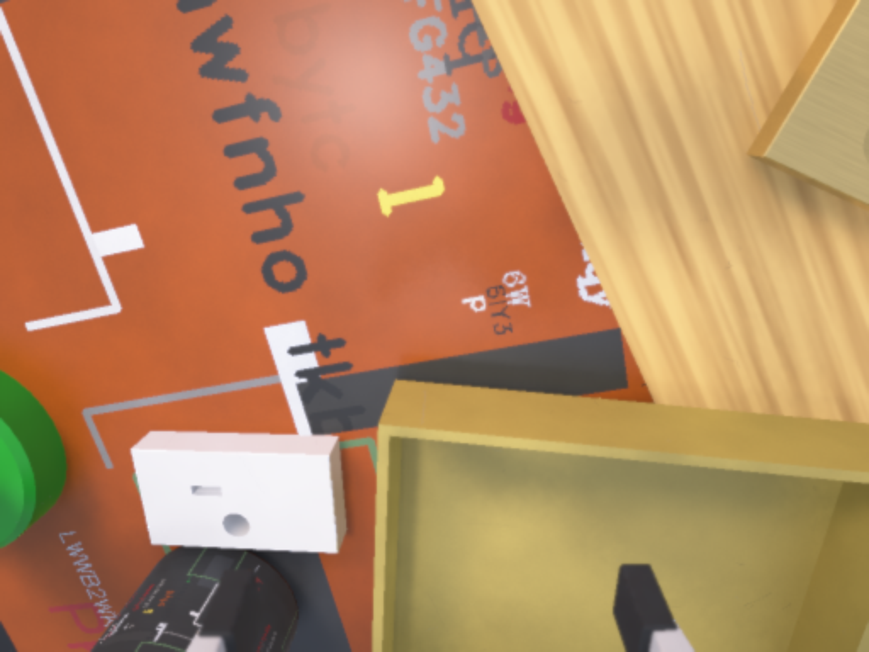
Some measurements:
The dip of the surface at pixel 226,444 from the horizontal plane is 89°.
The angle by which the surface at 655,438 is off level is 90°.
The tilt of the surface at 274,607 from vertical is 0°.
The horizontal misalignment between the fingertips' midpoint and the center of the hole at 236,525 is 4.7 inches.
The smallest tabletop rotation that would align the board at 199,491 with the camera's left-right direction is 1°.
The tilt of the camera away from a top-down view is 20°.
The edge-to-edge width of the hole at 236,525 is 0.5 inches.
